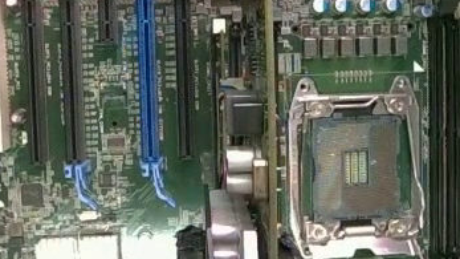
**To get the CPU socket out of the picture by the longest sideways route, do I slide it right or left?
[A] right
[B] left**
[B]

**Measured horizontally, which side edge of the photo is a longer distance from the CPU socket: left or right?
[A] left
[B] right**
[A]

